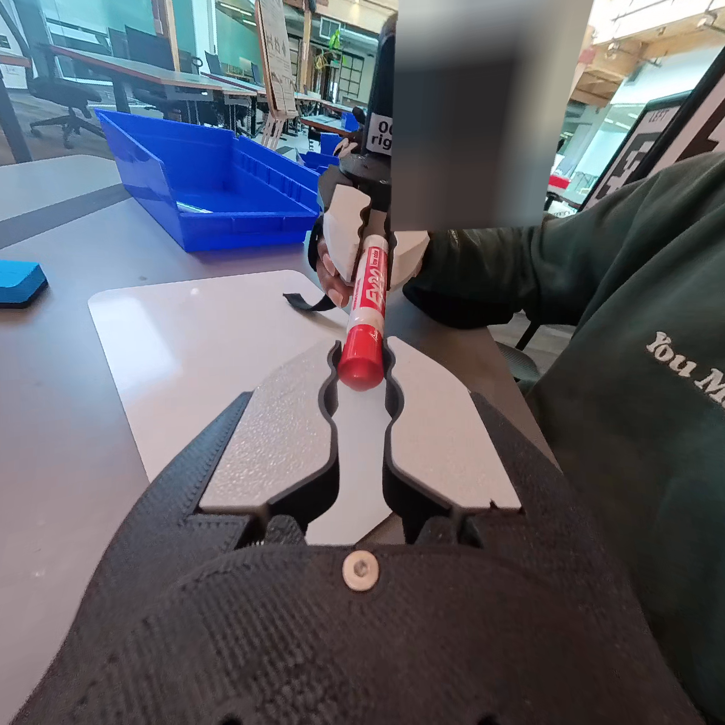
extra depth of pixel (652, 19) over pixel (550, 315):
3.88 metres.
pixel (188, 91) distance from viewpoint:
2.73 metres.
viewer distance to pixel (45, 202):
0.41 metres.
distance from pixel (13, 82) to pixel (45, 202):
6.08 metres.
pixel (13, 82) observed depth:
3.77 metres.
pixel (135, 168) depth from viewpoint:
0.41 metres.
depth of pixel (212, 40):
4.57 metres.
